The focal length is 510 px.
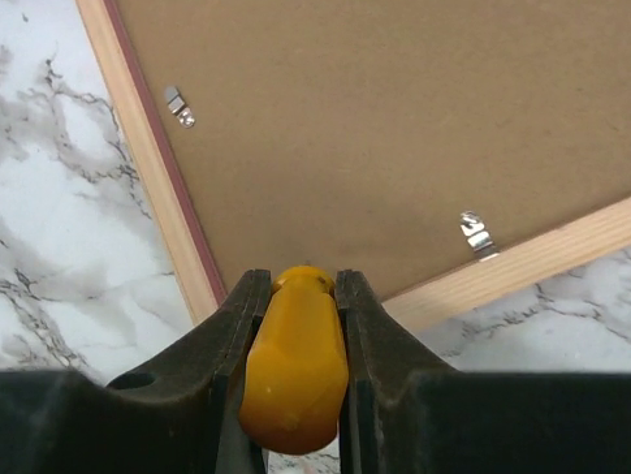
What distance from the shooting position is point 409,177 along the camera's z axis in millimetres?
211

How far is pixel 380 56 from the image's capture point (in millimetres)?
214

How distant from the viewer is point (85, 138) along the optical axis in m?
0.277

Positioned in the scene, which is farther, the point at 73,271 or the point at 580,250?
the point at 73,271

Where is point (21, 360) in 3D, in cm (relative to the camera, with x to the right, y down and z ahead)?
(-16.5, 6.9, 29.2)

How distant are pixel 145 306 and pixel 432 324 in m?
0.147

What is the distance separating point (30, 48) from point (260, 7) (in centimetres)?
15.0

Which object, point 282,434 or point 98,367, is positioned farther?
point 98,367

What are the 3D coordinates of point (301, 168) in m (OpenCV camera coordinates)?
(-0.006, -0.030, 0.226)

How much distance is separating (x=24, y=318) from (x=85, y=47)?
0.155 metres

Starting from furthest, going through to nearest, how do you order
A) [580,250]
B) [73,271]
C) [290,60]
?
1. [73,271]
2. [290,60]
3. [580,250]

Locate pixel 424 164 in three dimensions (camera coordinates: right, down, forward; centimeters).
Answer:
(4.5, -3.0, 20.8)

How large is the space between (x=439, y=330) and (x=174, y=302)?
13.0cm

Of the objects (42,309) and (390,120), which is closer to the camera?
(390,120)

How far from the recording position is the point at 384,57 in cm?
21.4

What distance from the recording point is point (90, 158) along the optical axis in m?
0.276

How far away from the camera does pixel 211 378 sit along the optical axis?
7.5 centimetres

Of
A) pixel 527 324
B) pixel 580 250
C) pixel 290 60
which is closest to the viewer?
pixel 580 250

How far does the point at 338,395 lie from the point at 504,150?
0.487 ft

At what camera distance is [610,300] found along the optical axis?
0.638 ft

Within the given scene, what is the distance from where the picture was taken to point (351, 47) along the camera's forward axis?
218 millimetres

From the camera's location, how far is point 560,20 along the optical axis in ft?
0.626

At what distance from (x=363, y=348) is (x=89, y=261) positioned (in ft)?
0.745
